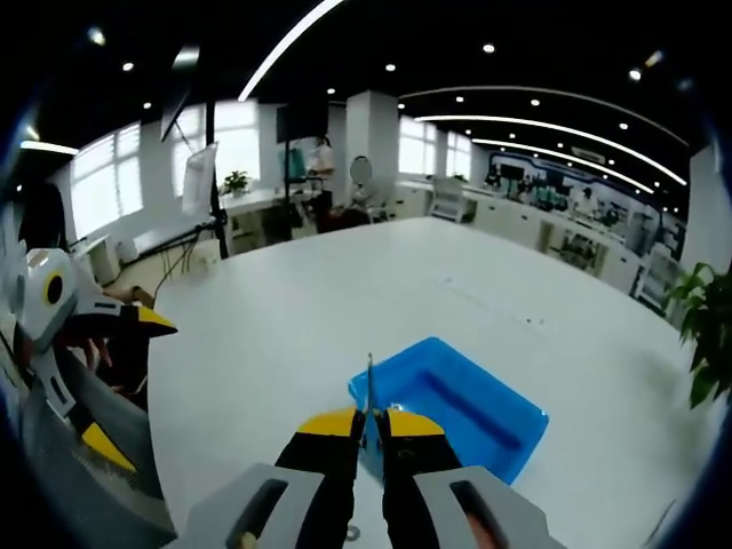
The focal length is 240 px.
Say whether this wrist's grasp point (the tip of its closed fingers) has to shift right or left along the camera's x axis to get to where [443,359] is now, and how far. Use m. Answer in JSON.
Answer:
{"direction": "right", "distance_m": 0.080}

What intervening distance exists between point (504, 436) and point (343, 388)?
0.626ft

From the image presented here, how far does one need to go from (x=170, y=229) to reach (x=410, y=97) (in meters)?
4.95

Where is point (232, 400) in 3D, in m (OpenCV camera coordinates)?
(-0.158, 0.126, 0.231)

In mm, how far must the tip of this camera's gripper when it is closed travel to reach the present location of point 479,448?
156

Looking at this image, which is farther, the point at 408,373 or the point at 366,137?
the point at 366,137

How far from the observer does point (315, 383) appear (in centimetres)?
26.9

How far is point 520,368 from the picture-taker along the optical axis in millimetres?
282

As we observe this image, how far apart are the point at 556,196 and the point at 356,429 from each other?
5.76 m

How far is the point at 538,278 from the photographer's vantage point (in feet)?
1.81

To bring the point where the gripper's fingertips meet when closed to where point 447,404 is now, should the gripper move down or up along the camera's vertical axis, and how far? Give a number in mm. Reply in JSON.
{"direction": "down", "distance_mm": 62}

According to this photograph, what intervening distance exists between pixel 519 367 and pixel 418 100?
532.6 cm

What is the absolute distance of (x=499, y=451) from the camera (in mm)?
181

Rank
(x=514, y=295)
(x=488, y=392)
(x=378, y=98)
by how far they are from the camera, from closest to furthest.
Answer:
(x=488, y=392), (x=514, y=295), (x=378, y=98)

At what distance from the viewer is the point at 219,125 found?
9.156ft

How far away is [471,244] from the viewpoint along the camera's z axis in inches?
30.21

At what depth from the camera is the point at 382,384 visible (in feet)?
0.79

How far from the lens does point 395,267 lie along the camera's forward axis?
22.44 inches

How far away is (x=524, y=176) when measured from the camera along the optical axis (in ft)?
12.78

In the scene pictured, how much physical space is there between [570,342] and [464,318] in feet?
0.71

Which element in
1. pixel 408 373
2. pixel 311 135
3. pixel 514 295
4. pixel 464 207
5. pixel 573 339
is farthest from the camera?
pixel 464 207

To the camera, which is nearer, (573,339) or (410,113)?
(573,339)

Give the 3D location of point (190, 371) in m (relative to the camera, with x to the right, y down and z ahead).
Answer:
(-0.248, 0.109, 0.259)

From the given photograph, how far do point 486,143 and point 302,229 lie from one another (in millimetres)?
5566

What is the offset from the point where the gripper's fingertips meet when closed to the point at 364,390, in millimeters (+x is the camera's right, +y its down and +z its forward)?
(-8, 27, 82)

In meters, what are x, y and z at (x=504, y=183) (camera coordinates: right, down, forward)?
(3.001, -2.411, 4.325)

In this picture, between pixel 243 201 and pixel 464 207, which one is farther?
pixel 464 207
